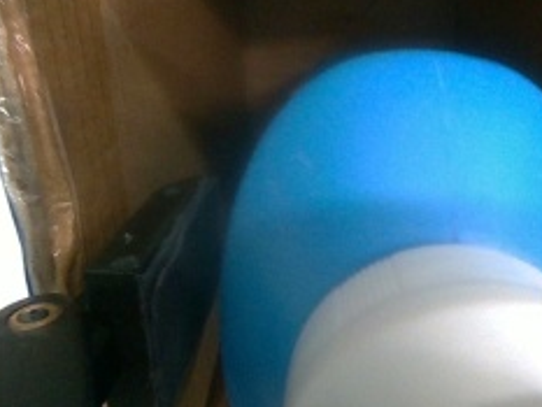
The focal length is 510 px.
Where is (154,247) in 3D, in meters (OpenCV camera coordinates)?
(-0.016, 0.006, 0.072)

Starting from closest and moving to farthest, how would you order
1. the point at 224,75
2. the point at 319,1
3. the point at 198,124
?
the point at 198,124 < the point at 224,75 < the point at 319,1

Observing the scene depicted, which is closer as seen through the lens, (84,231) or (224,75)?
(84,231)

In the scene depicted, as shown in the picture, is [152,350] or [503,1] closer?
[152,350]

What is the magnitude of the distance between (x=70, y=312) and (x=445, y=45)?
18.7 centimetres

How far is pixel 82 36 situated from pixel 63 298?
0.039 m

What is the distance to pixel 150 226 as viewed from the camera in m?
0.078

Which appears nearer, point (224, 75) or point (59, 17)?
point (59, 17)

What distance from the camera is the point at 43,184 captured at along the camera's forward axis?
7.0 centimetres

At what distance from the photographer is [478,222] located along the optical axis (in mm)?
64

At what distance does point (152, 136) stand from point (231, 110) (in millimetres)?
98

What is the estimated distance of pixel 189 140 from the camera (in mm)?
121

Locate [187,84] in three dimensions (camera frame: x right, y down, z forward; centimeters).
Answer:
(-2.2, -3.1, 13.4)

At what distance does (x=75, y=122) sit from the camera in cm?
7.6

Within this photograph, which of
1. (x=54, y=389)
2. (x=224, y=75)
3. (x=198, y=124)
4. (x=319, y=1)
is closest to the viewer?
(x=54, y=389)

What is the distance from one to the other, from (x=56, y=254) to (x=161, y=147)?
36 millimetres

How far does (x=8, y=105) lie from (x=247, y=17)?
0.533 feet

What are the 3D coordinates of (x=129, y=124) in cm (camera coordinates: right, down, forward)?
(-2.6, -1.5, 9.6)

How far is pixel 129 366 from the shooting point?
71mm

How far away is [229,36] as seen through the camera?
18.9cm

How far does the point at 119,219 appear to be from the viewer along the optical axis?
79 mm

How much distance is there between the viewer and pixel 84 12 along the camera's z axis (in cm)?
7.9

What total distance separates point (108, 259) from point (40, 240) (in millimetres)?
11
